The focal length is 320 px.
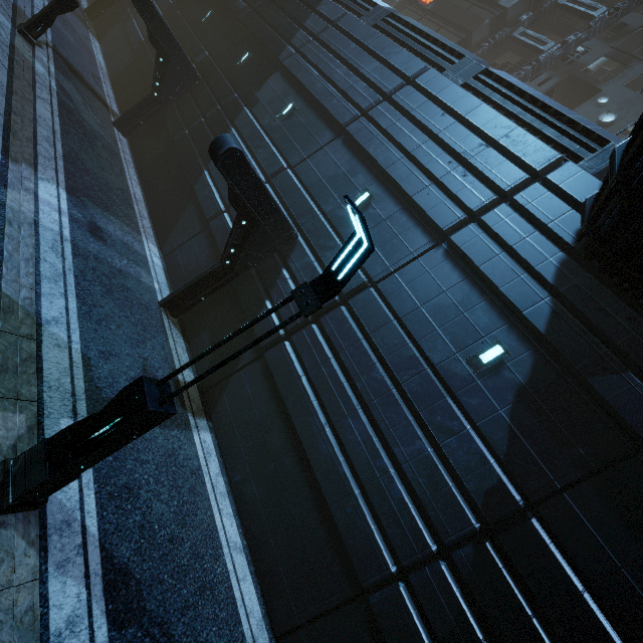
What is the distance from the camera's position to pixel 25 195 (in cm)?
767

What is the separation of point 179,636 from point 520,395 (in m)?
7.65

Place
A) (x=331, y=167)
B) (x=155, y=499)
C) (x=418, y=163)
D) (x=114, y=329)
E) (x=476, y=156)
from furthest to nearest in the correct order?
(x=331, y=167), (x=418, y=163), (x=476, y=156), (x=114, y=329), (x=155, y=499)

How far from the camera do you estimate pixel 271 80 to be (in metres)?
14.4

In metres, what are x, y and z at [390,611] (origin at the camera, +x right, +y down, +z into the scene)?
(1.32, 5.58, 6.19)

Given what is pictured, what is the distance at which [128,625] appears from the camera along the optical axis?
4621 millimetres

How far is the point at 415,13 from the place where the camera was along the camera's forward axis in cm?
2825

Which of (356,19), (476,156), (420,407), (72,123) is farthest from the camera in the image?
(356,19)

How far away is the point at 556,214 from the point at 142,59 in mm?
24048

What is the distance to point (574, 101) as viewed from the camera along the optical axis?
24906 mm

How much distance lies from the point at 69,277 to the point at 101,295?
0.80 meters

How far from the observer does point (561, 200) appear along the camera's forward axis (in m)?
7.96

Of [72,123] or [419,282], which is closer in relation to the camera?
[419,282]

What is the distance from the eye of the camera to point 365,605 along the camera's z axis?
257 inches

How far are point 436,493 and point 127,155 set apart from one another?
61.0 feet

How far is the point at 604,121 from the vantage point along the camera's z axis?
21.6 m

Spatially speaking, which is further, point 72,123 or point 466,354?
point 72,123

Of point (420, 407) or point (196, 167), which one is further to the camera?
point (196, 167)

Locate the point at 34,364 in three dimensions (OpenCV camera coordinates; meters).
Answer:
(-4.94, 0.74, 5.54)

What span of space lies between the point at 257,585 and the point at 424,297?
7887 mm

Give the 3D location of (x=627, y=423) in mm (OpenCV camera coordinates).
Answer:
(5750, 1917, 6043)

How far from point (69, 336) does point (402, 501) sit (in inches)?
302

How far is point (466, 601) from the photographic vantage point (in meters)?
5.96
